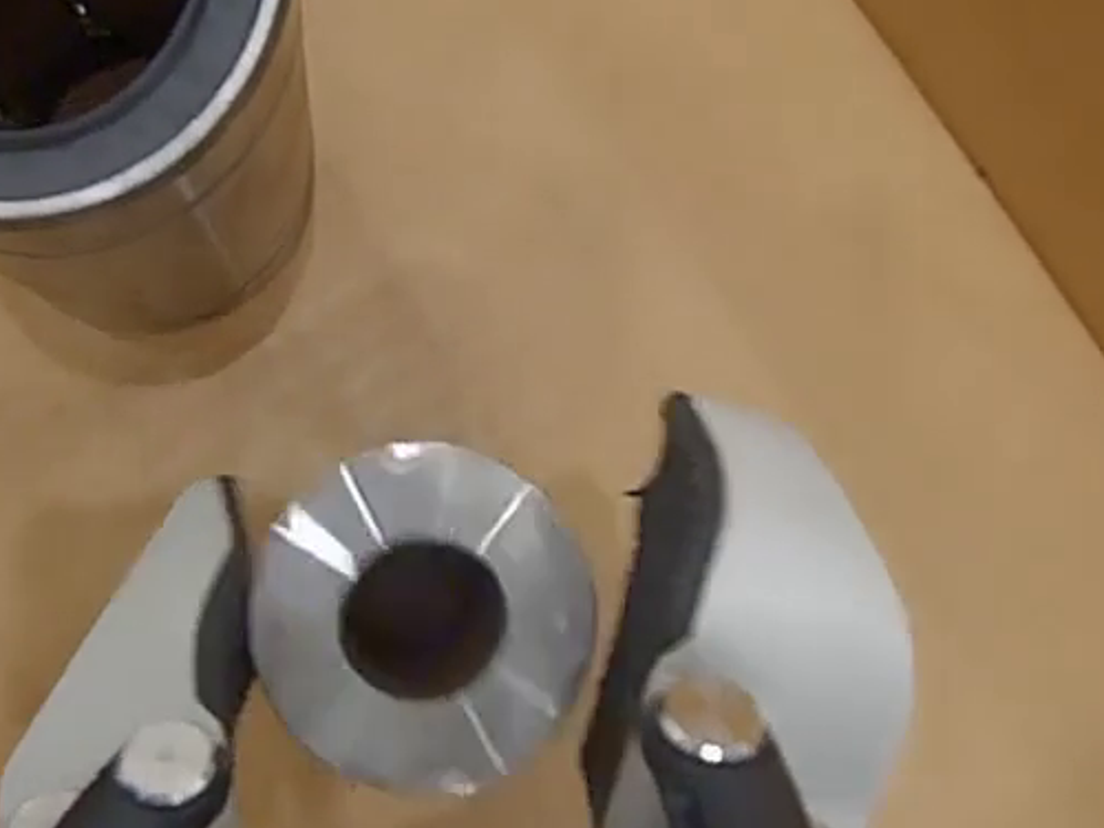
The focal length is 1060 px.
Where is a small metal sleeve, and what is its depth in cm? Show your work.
Location: (422, 639)
Edges: (413, 792), (433, 444)
Apparent size = √((433 − 413)² + (792 − 444)²) = 349 px
True size ≈ 3.6 cm
Distance = focal length × true size ÷ apparent size = 1060 × 3.6 ÷ 349 = 10.9 cm
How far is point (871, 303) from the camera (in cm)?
15.8
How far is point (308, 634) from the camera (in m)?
0.110
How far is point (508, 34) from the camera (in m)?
0.158
